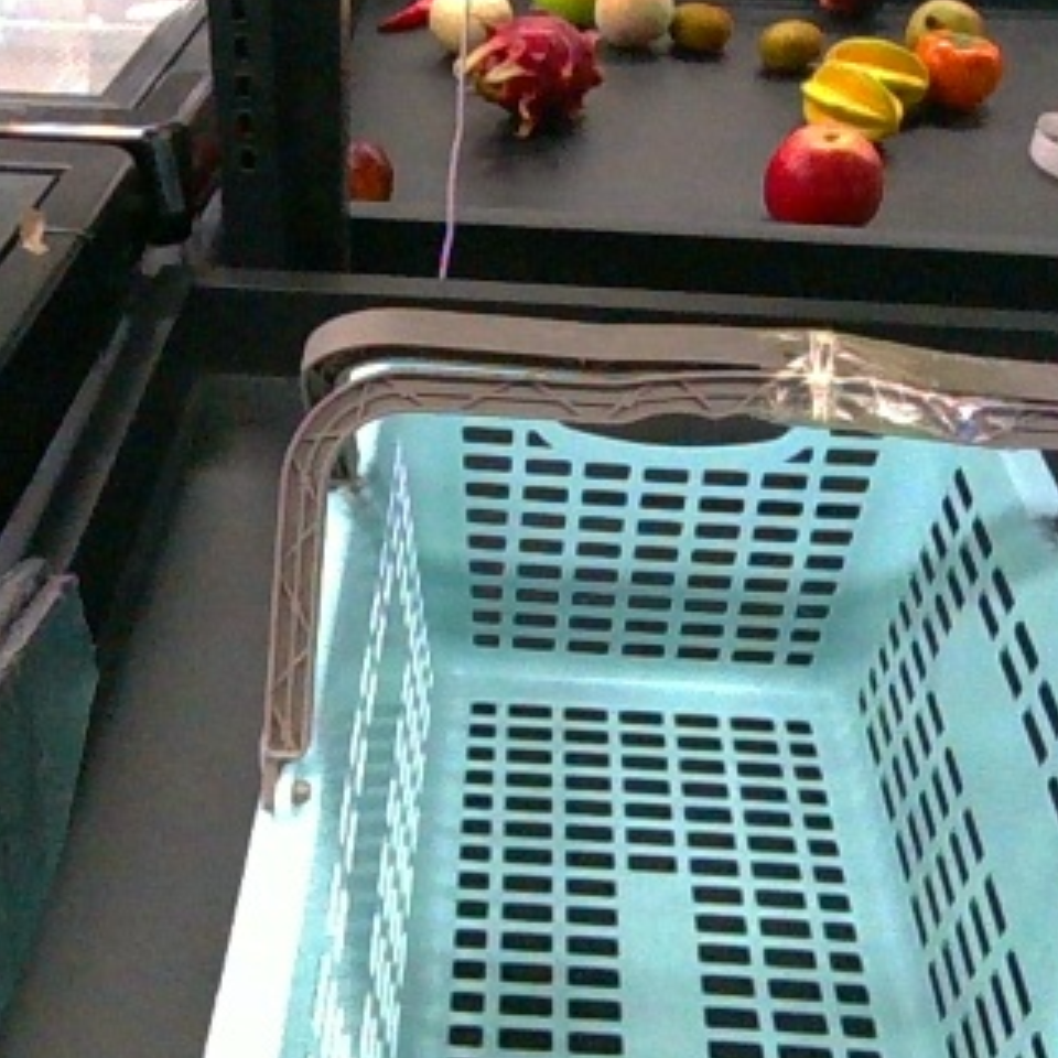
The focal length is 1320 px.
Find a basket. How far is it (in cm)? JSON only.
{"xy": [719, 775], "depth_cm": 64.2}
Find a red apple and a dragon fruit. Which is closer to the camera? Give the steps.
Red apple: at (828, 170), depth ≈ 108.0 cm
Dragon fruit: at (533, 64), depth ≈ 122.6 cm
Comparison: 108.0 < 122.6
Closer to the camera: red apple
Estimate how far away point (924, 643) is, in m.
0.60
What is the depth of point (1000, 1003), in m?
0.48
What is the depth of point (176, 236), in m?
0.91
